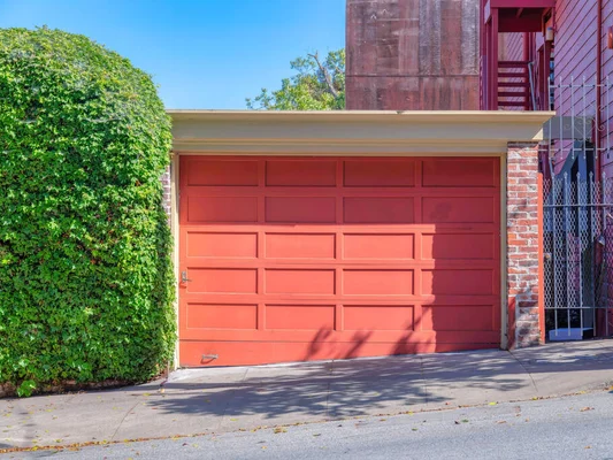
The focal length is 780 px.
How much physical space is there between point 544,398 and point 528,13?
11.7m

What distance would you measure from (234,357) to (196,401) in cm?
179

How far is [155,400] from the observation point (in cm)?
818

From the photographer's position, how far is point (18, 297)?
8.43 metres

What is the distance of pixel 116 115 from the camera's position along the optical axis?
832 centimetres

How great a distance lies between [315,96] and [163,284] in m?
39.2

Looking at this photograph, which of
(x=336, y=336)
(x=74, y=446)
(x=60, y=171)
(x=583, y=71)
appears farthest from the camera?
(x=583, y=71)

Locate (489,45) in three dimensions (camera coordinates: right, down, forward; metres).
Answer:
(3.95, -3.99, 16.89)

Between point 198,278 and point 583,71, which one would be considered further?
point 583,71

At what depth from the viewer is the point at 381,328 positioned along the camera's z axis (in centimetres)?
984

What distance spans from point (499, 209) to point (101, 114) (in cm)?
490

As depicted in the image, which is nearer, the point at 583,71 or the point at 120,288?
the point at 120,288

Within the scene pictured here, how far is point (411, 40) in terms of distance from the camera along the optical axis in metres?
14.3

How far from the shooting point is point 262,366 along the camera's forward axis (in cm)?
972

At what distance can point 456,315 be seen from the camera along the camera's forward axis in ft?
32.2

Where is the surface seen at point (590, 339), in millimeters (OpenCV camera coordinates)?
(3642, 1408, 10002)

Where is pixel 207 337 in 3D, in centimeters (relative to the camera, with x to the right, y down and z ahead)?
(-124, 135, 986)

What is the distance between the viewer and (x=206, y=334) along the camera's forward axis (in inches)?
389

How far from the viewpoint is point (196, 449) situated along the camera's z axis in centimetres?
647

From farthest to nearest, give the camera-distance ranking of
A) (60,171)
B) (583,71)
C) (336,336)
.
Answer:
(583,71), (336,336), (60,171)

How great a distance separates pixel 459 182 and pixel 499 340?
2.05m

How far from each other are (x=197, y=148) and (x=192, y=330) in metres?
2.28

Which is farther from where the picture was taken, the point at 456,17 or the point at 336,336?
the point at 456,17
